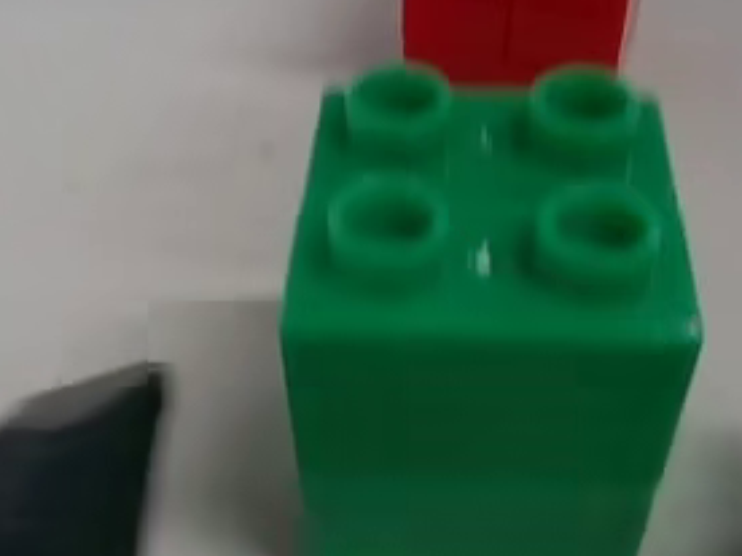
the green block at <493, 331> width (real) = 3.1cm
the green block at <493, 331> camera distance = 7.8cm
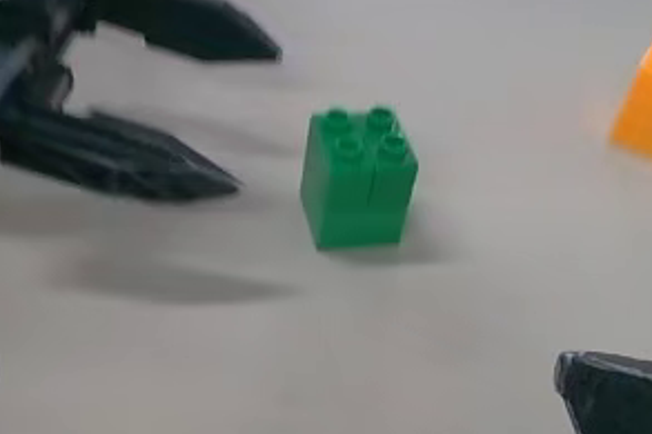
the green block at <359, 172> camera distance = 28.5cm
